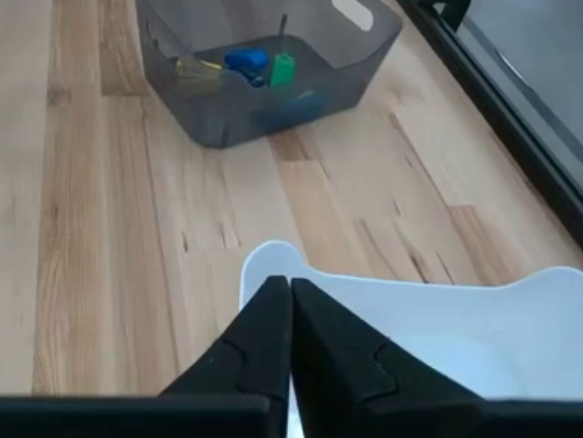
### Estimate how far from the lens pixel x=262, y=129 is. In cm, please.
40.0 centimetres.

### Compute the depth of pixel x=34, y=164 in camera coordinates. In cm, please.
33.9 centimetres.

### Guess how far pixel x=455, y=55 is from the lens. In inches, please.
21.2 inches.

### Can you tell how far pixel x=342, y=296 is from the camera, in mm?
278 millimetres.

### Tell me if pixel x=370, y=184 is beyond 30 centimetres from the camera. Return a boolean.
True

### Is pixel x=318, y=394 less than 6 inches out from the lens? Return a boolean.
True

